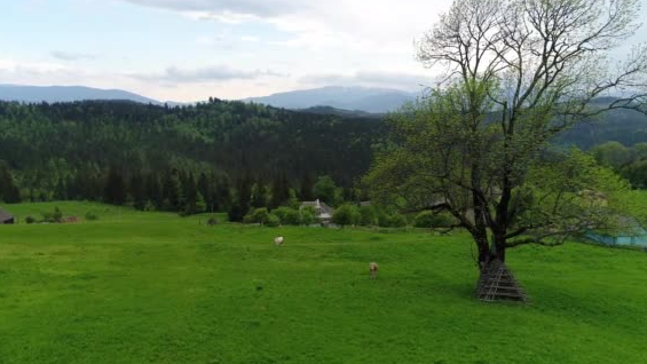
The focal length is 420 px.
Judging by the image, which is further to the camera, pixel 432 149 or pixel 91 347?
pixel 432 149

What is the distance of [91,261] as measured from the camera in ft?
107

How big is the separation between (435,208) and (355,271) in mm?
8620

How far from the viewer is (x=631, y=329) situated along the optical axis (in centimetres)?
2074

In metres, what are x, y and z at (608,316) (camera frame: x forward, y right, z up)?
(22.29, 15.04, -7.10)

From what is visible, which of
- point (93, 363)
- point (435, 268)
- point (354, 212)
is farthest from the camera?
point (354, 212)

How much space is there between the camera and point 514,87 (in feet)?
82.1

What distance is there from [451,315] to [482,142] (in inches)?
362

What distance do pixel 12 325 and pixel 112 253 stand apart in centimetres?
1801

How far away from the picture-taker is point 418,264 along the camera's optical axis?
3533 centimetres

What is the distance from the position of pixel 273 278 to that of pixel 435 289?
10511 millimetres

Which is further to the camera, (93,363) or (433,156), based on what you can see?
(433,156)

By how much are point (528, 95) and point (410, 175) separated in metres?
8.28

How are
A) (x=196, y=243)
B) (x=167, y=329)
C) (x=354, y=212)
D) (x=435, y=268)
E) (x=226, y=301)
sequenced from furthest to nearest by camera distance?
1. (x=354, y=212)
2. (x=196, y=243)
3. (x=435, y=268)
4. (x=226, y=301)
5. (x=167, y=329)

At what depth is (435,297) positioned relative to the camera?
2435 centimetres

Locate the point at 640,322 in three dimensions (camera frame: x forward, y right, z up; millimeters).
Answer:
(21709, 16296, -7210)

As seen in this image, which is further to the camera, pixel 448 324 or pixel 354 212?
pixel 354 212

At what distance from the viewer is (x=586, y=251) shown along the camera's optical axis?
137 feet

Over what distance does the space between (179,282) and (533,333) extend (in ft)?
65.7

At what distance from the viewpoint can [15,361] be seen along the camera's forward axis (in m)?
15.5

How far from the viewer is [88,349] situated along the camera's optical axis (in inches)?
648

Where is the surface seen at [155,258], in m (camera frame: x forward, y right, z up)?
(34.83, -13.85, -6.27)

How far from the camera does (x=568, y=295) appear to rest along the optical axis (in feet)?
84.4
